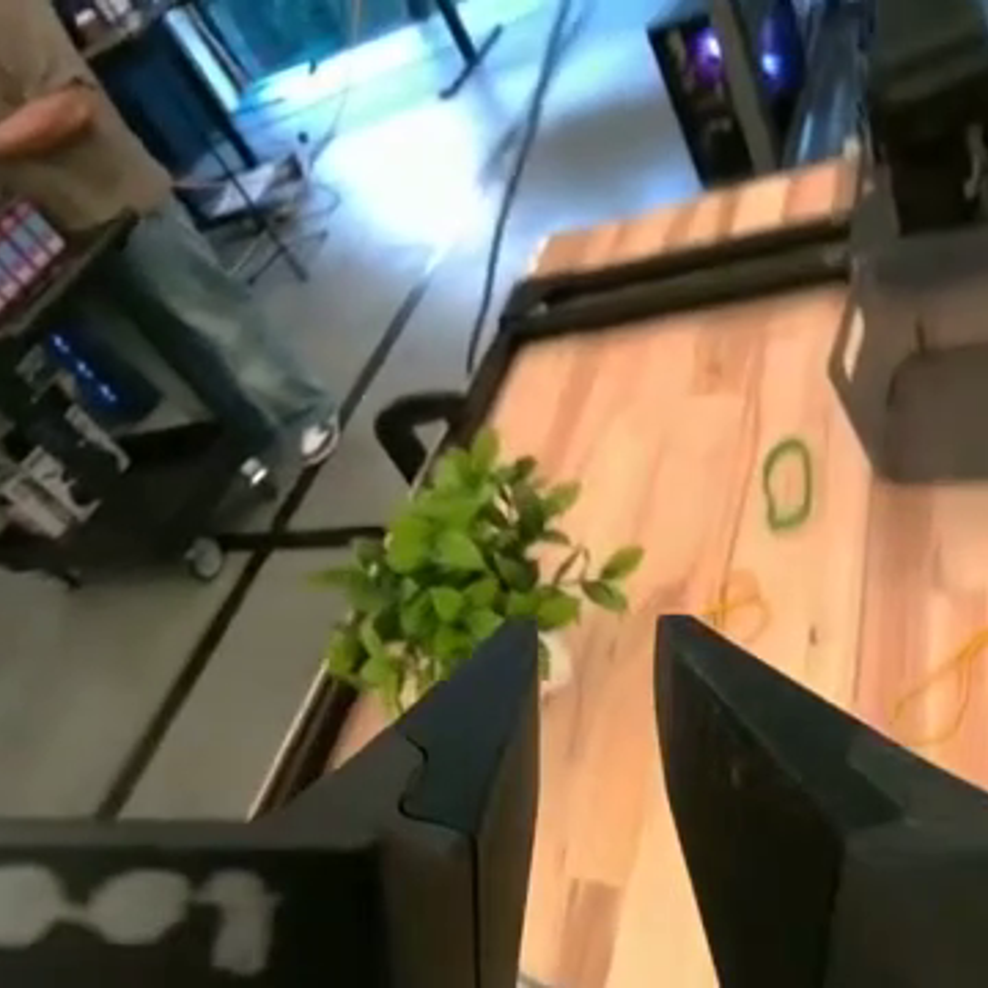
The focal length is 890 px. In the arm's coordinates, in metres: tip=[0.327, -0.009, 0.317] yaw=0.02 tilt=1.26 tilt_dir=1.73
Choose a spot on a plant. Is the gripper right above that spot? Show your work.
Plant: pixel (434, 580)
Spot straight below the gripper: below the image
Error right in the image ≈ -0.142 m
Error up in the image ≈ 0.246 m
Image right, in the arm's axes = (cos(yaw), sin(yaw)) = (cos(0.02), sin(0.02)) = (1.000, 0.020)
Image up, in the arm's axes = (-sin(yaw), cos(yaw)) = (-0.020, 1.000)
Move = error right · image right + error up · image up = -0.142 · (1.000, 0.020) + 0.246 · (-0.020, 1.000) = (-0.147, 0.243) m
Target = tip + move = (0.327, -0.009) + (-0.147, 0.243) = (0.180, 0.234) m
Distance to move = √((-0.147)² + 0.243²) = 0.284 m
Lined up (within 0.02 m)? 0.284 ≥ 0.02, so no
